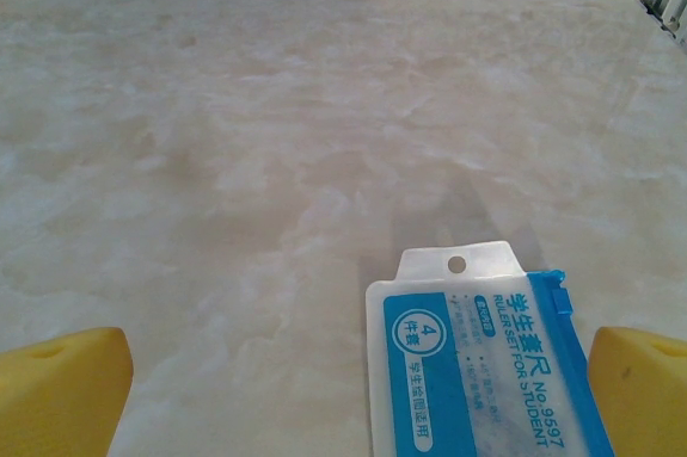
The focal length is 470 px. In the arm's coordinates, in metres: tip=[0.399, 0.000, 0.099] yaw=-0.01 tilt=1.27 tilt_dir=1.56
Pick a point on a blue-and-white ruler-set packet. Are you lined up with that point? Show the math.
Blue-and-white ruler-set packet: pixel (485, 362)
Spot straight below the gripper: below the picture
Gap right in the picture ≈ 0.047 m
Gap up in the picture ≈ 0.037 m
Picture right, in the arm's axes = (cos(yaw), sin(yaw)) = (cos(-0.01), sin(-0.01)) = (1.000, -0.010)
Picture up, in the arm's axes = (-sin(yaw), cos(yaw)) = (0.010, 1.000)
Move = gap right × picture right + gap up × picture up = 0.047 × (1.000, -0.010) + 0.037 × (0.010, 1.000) = (0.047, 0.037) m
Target = tip + move = (0.399, 0.000) + (0.047, 0.037) = (0.446, 0.037) m
Distance to move = √(0.047² + 0.037²) = 0.060 m
Lined up (within 0.02 m)? 0.060 ≥ 0.02, so no
